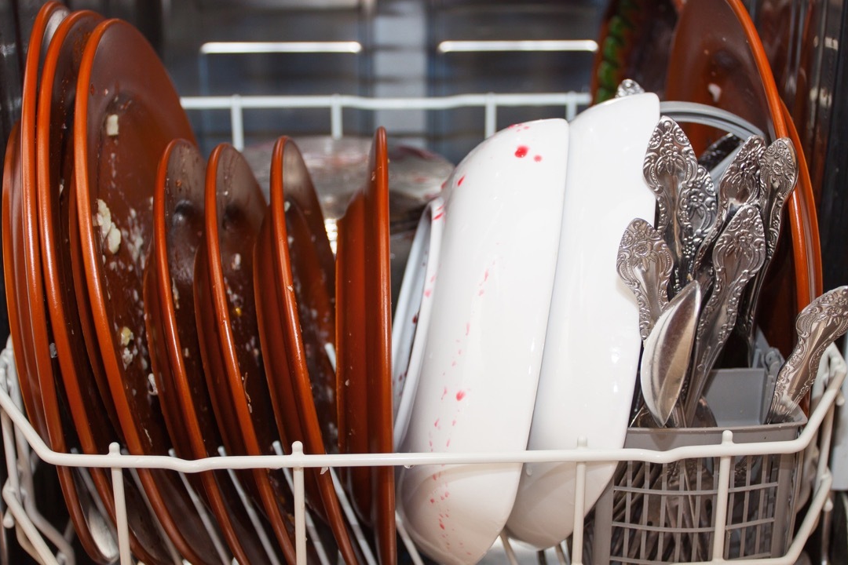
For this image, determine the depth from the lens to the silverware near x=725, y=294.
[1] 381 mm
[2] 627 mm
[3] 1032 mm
2
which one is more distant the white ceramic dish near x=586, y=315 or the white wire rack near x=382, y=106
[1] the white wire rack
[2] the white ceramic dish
1
